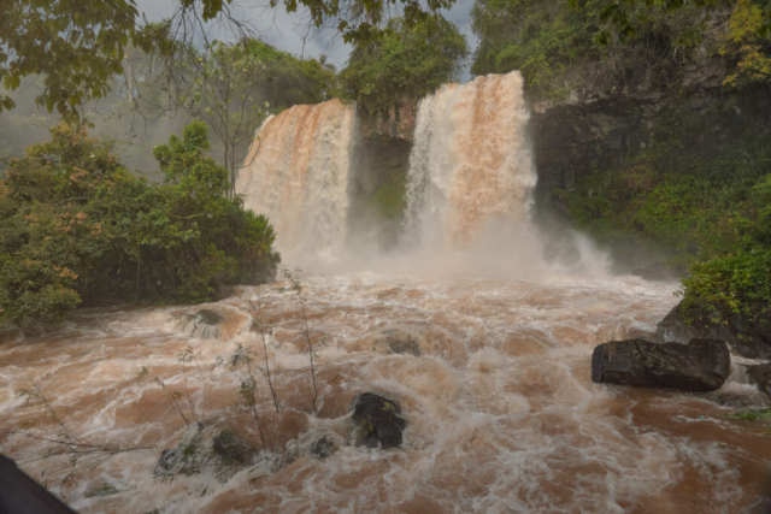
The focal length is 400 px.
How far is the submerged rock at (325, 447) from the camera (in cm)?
437.5
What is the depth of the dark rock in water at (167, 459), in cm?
408.6
